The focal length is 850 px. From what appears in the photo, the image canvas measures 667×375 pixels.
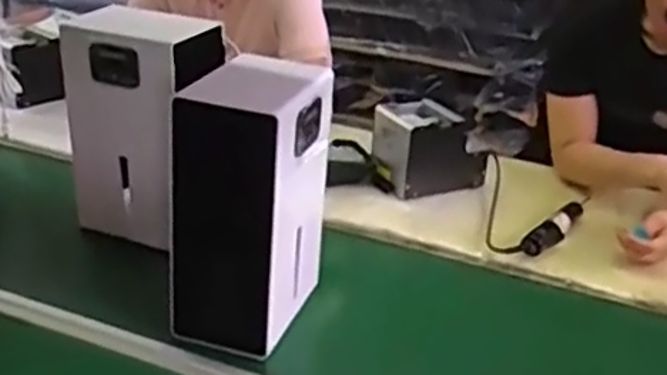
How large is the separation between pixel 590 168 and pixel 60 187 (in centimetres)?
105.7

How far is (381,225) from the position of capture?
58.33 inches

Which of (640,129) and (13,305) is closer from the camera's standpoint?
(13,305)

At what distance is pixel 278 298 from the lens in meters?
1.159

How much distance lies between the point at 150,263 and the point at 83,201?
383 mm

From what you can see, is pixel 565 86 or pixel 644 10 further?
pixel 565 86

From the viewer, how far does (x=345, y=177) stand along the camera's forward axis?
1.614 metres

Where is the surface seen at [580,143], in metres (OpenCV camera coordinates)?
(0.485, -0.087, 1.651)

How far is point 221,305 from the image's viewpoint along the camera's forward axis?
1.161 metres

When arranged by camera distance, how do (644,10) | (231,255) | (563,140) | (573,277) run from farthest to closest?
(563,140)
(644,10)
(573,277)
(231,255)

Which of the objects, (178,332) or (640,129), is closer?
(178,332)

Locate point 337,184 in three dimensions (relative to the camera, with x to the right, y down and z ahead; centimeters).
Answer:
(0.7, -0.5, 160.8)

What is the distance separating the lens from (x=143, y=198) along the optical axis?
162.3 cm

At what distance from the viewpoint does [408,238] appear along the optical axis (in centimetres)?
146.3

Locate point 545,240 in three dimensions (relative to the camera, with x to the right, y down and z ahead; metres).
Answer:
(0.360, 0.090, 1.433)

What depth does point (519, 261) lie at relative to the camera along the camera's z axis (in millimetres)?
1387

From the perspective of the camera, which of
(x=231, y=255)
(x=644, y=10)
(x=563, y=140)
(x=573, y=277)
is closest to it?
(x=231, y=255)

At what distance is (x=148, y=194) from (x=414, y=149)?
512mm

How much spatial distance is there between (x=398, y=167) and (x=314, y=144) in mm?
507

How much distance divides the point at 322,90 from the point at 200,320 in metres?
0.364

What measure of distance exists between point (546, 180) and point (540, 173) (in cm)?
4.1

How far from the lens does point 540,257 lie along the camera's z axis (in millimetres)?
1390

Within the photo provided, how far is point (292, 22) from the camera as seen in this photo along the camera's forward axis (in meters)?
1.894
